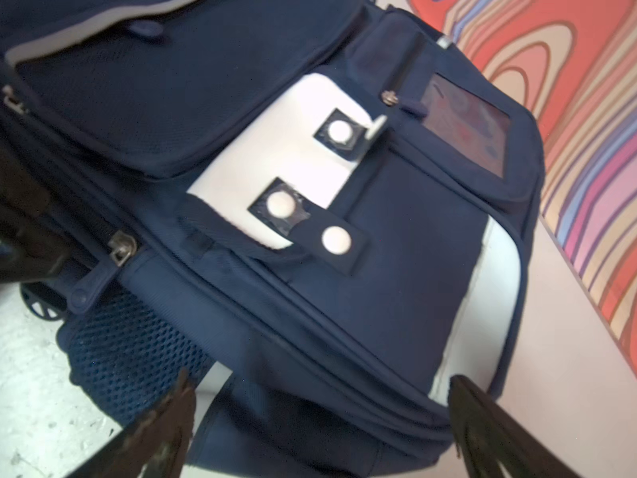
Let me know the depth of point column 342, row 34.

It's roughly 19.9 cm from the lens.

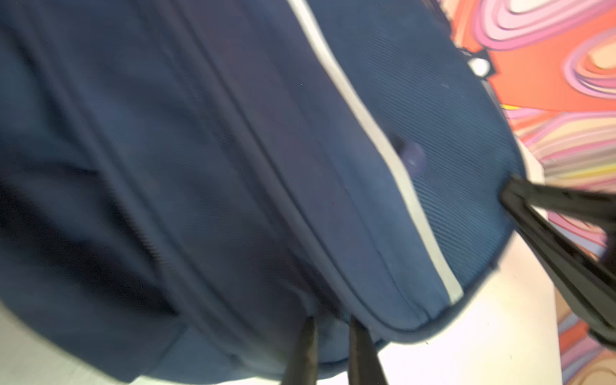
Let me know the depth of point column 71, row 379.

It's roughly 14.2 cm from the lens.

